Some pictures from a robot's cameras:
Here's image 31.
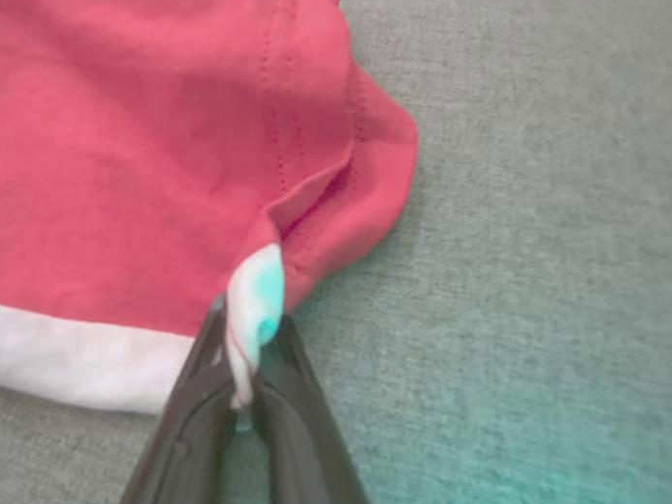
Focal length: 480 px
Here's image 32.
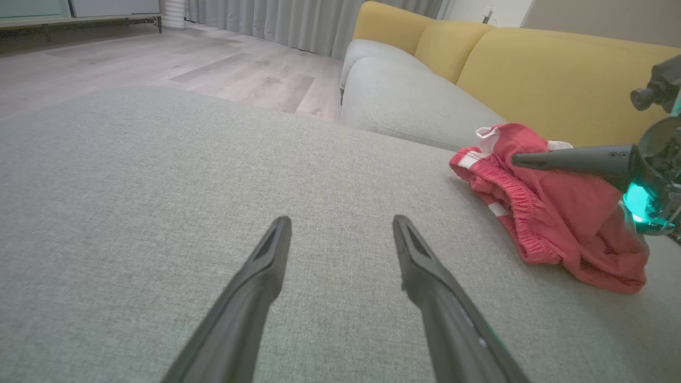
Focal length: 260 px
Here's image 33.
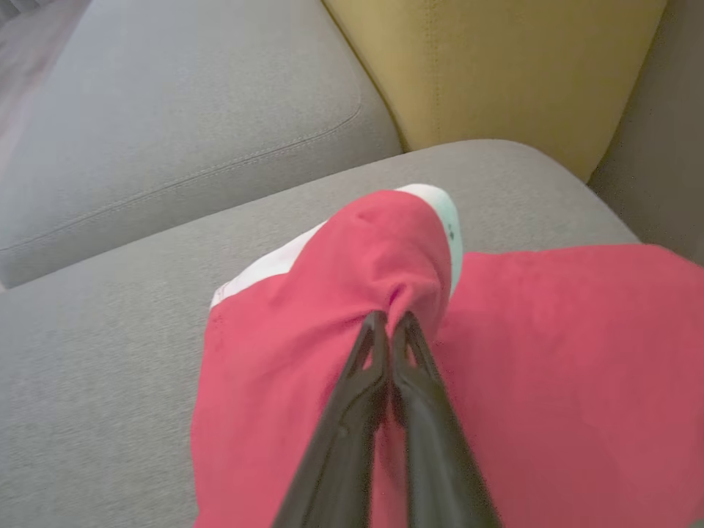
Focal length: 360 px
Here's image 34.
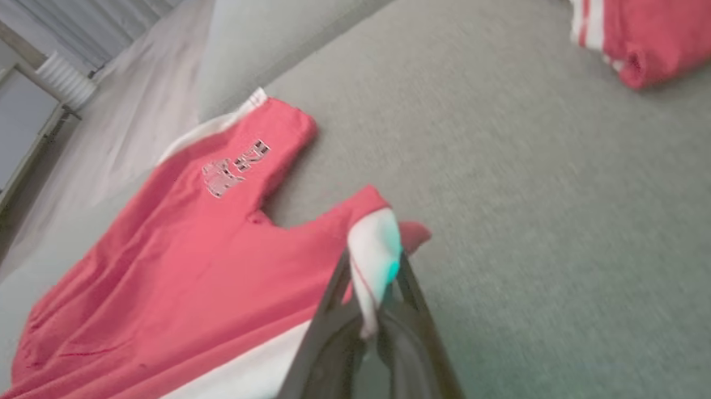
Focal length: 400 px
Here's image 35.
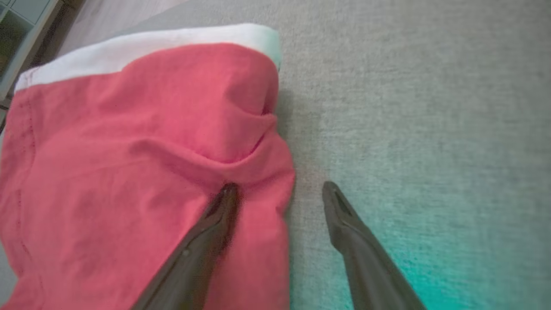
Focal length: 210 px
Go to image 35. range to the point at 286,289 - 9.1 cm
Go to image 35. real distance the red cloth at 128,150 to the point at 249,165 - 5.6 cm
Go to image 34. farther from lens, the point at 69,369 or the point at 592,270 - the point at 69,369
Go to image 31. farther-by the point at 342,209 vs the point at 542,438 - 2.0 cm
